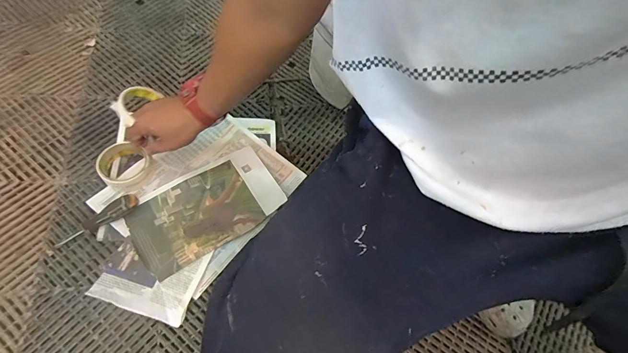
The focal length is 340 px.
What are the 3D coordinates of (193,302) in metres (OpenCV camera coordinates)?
(-0.209, 0.219, 0.584)

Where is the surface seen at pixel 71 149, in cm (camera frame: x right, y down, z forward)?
(-48.3, -5.3, 67.1)

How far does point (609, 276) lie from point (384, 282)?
225 millimetres

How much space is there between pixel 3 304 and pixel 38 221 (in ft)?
0.454

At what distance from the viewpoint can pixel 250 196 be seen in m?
0.670

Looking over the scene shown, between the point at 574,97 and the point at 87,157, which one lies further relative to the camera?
the point at 87,157

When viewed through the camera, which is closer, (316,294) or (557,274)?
(316,294)

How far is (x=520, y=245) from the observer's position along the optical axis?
0.338 meters

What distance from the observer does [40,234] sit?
0.590m

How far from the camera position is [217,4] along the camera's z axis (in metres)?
0.923

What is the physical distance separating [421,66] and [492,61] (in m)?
0.047

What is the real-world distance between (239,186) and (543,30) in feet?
1.855

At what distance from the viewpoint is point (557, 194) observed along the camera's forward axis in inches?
11.92

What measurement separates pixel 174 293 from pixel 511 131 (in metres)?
0.553

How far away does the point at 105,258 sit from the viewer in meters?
0.591

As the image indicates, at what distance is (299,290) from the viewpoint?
0.966 ft

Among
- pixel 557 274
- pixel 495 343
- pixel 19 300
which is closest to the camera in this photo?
pixel 557 274

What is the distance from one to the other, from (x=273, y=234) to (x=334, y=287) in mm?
84

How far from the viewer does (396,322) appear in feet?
1.012

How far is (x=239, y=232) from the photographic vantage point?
2.075ft

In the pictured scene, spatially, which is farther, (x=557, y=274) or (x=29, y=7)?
(x=29, y=7)

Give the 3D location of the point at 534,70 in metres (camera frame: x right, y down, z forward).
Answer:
(0.137, -0.066, 0.210)

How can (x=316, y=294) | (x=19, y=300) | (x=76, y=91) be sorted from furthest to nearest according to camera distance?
(x=76, y=91)
(x=19, y=300)
(x=316, y=294)
